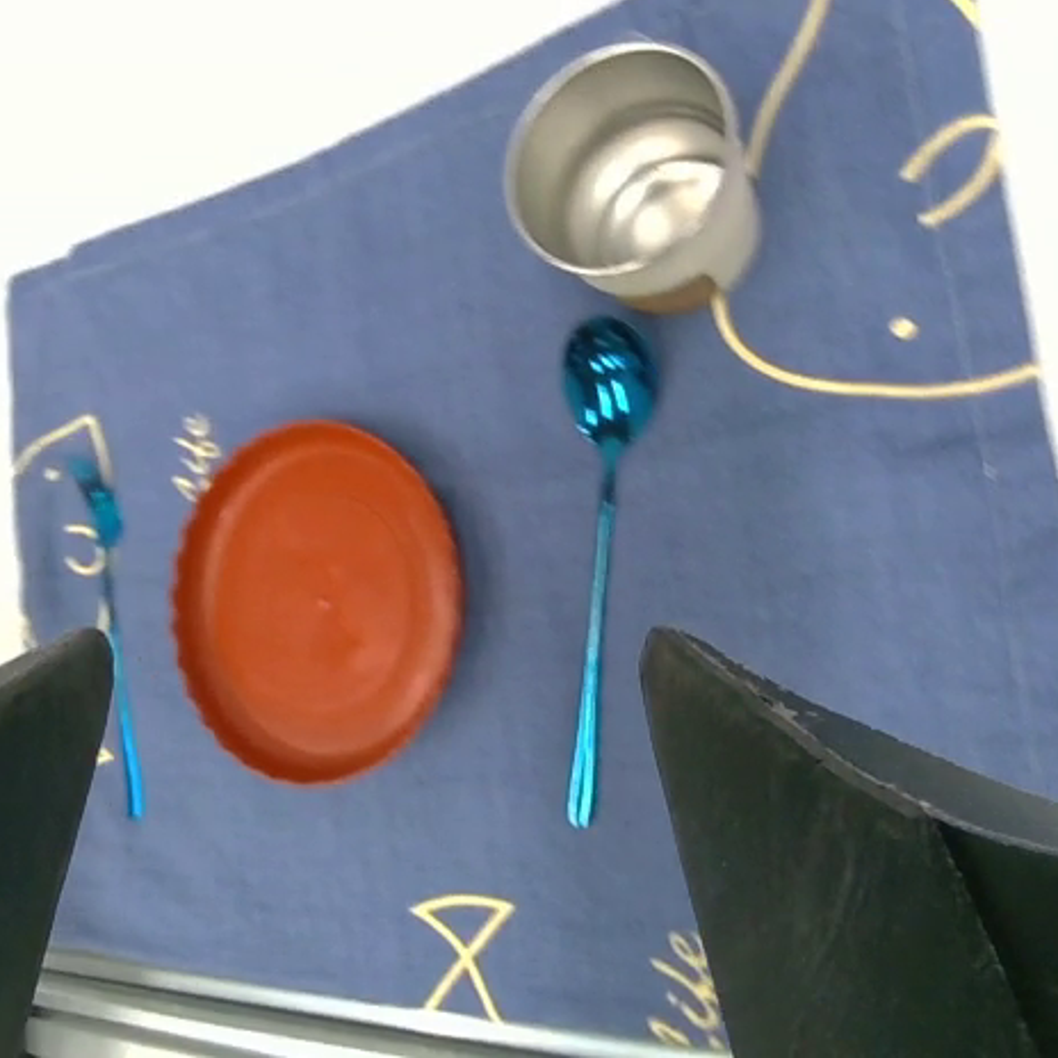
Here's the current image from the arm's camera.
Q: Cutting the print down the middle and keeping only the left piece, would you still have most of the blue placemat @ [840, 493]?
A: No.
Q: With col = 1 - int(2 * x / width), which index would the blue placemat @ [840, 493] get, column 1 or column 0?
A: Column 0.
